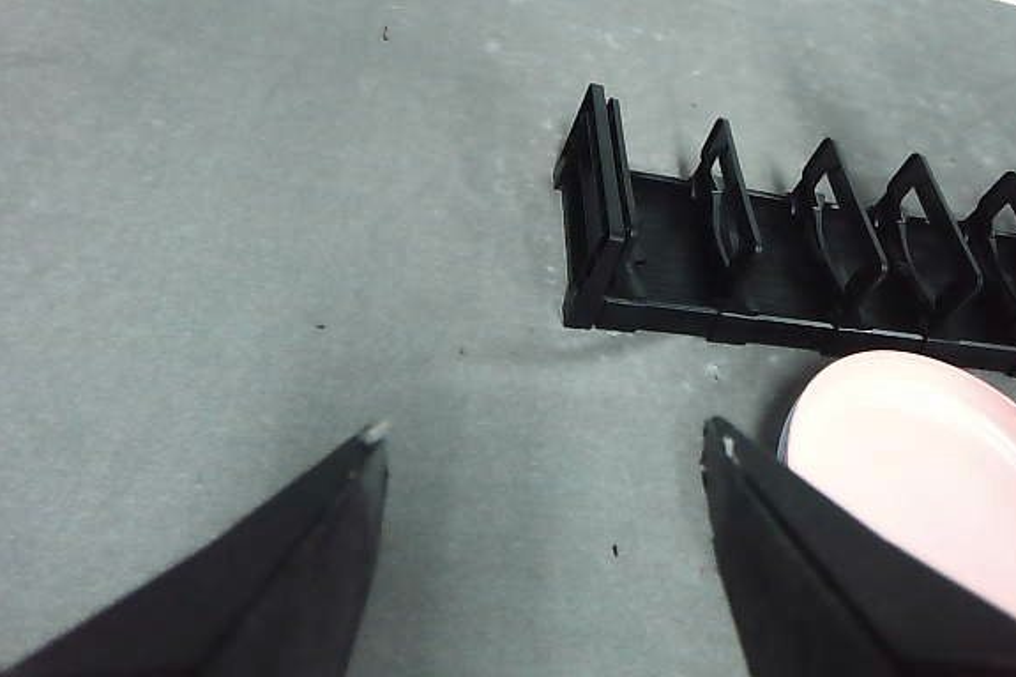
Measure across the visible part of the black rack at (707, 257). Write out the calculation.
Actual span ≈ 12.5 cm
Edge pixels: (818, 349), (840, 155)
Span in pixels = √((840 - 818)² + (349 - 155)²) = 195 px
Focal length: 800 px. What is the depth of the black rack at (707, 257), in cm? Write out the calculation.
Distance from the camera = focal length · actual span / span in pixels = 800 · 12.5 / 195 = 51.3 cm
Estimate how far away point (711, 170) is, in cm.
50.5
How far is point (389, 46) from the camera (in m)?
0.552
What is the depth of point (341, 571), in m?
0.101
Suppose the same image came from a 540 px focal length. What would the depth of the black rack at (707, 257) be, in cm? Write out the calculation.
Distance from the camera = focal length · actual span / span in pixels = 540 · 12.5 / 195 = 34.6 cm
